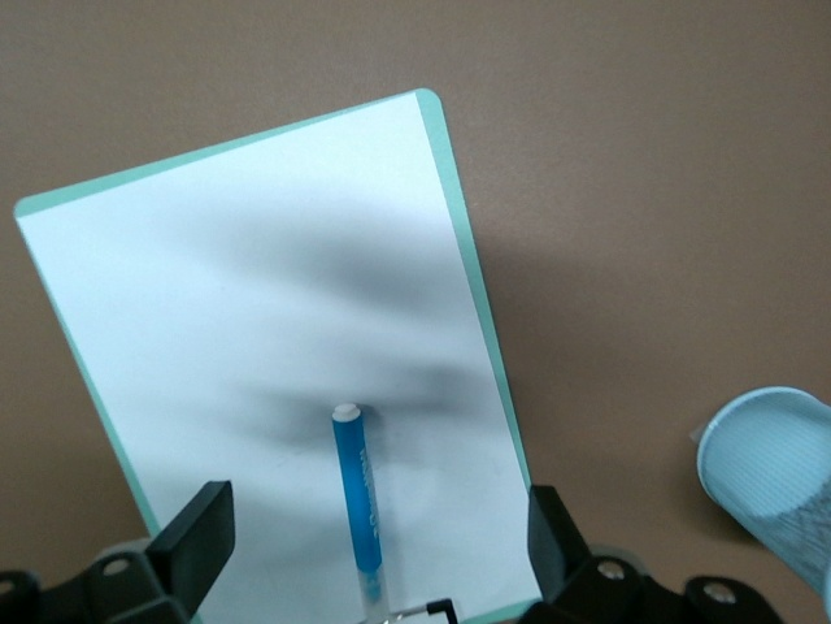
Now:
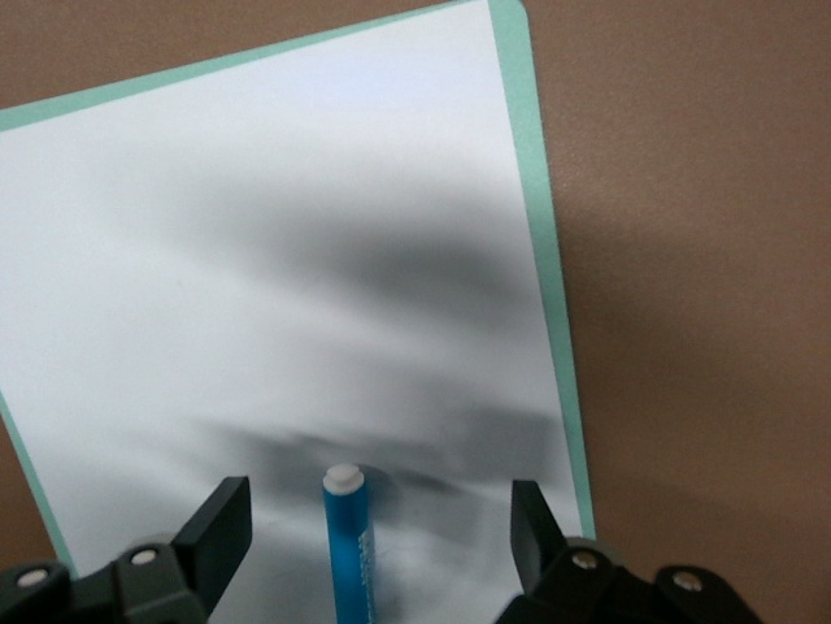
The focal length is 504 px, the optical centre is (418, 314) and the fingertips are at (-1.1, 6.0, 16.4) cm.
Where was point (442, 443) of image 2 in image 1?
[411, 390]
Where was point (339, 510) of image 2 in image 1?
[345, 436]
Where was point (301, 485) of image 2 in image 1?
[317, 421]
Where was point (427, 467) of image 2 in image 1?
[402, 403]
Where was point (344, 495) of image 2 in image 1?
[347, 422]
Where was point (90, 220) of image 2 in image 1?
[152, 252]
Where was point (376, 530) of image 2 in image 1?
[370, 449]
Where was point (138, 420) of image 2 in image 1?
[195, 389]
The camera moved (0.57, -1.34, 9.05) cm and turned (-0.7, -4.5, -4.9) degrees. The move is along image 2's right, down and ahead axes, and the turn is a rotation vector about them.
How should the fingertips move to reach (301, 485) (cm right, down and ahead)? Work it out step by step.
In image 1: (317, 421)
Lens distortion: small
Without the rotation = (317, 421) rotated by (0.7, 4.5, 4.9) degrees = (349, 406)
Shift in y = 406 − 485 = -79 px
Pixels from centre = 406 − 314 = 92 px
Depth = (focal length × move down − pixels from centre × move ahead) / shift = (504 × (-1.34) − 92 × 9.05) / (-79) = (-675.36 − 832.6) / (-79) = -1507.96 / (-79) = 19.1 cm
Right of the camera = (x − centre x) × depth / focal length = (301 − 418) × 19.1 / 504 = -4.4 cm
Down from the camera = (y − centre y) × depth / focal length = (485 − 314) × 19.1 / 504 = 6.5 cm
Offset = (right, down, depth) − fingertips = (-4.4, 6.5, 19.1) − (-1.1, 6.0, 16.4) = (-3.3, 0.5, 2.7) cm
Between the fingers? no
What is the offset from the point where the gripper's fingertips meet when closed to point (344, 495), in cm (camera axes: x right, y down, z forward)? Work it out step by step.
In image 1: (347, 422)
Lens distortion: small
Without the rotation = (347, 422) rotated by (0.7, 4.5, 4.9) degrees = (379, 410)
Shift in y = 410 − 495 = -85 px
Pixels from centre = 410 − 314 = 96 px
Depth = (focal length × move down − pixels from centre × move ahead) / shift = (504 × (-1.34) − 96 × 9.05) / (-85) = (-675.36 − 868.8) / (-85) = -1544.16 / (-85) = 18.2 cm
Right of the camera = (x − centre x) × depth / focal length = (344 − 418) × 18.2 / 504 = -2.7 cm
Down from the camera = (y − centre y) × depth / focal length = (495 − 314) × 18.2 / 504 = 6.5 cm
Offset = (right, down, depth) − fingertips = (-2.7, 6.5, 18.2) − (-1.1, 6.0, 16.4) = (-1.6, 0.5, 1.8) cm
Between the fingers? no
